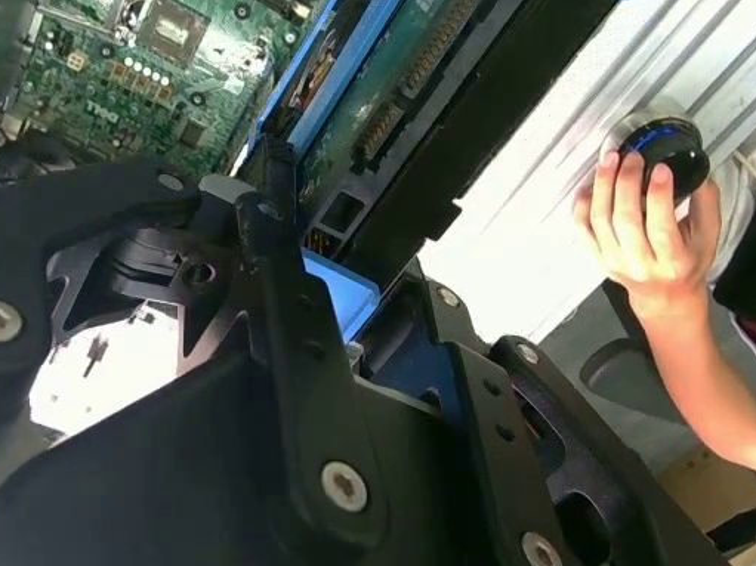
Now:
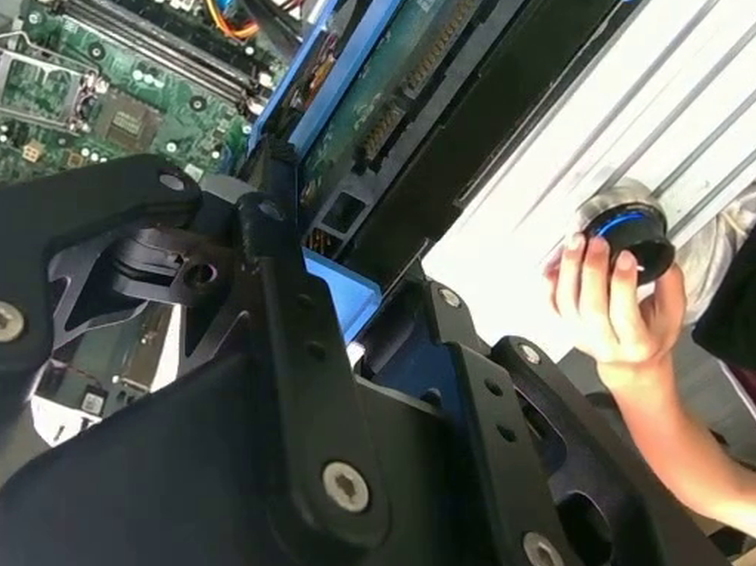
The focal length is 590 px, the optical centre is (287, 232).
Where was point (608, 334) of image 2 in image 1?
[644, 250]
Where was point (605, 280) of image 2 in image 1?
[640, 193]
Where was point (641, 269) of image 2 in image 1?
[676, 184]
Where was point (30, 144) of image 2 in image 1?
[75, 52]
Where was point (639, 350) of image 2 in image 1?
[676, 267]
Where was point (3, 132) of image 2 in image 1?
[49, 39]
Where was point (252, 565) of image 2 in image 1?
on the gripper
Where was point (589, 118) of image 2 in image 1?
[625, 33]
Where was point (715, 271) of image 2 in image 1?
[737, 222]
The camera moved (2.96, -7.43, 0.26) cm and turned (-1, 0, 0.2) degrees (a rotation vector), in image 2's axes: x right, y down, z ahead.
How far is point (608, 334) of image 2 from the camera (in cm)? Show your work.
Same point in image 1: (644, 250)
Lens distortion: small
Without the rotation = (644, 250) rotated by (1, 0, -0.2) degrees = (644, 238)
Disparity in y = 238 − 334 = -96 px
Pixels from centre = 238 − 232 = 6 px
Depth = (focal length × move down − pixels from centre × move ahead) ÷ disparity = (590 × (-7.43) − 6 × 0.26) ÷ (-96) = (-4383.7 − 1.56) ÷ (-96) = -4385.26 ÷ (-96) = 45.7 cm
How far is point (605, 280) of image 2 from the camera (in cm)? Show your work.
Same point in image 1: (640, 193)
Lens distortion: small
Without the rotation = (640, 193) rotated by (1, 0, -0.2) degrees = (640, 181)
Disparity in y = 181 − 280 = -99 px
Pixels from centre = 181 − 232 = -51 px
Depth = (focal length × move down − pixels from centre × move ahead) ÷ disparity = (590 × (-7.43) − (-51) × 0.26) ÷ (-99) = (-4383.7 − (-13.26)) ÷ (-99) = -4370.44 ÷ (-99) = 44.1 cm
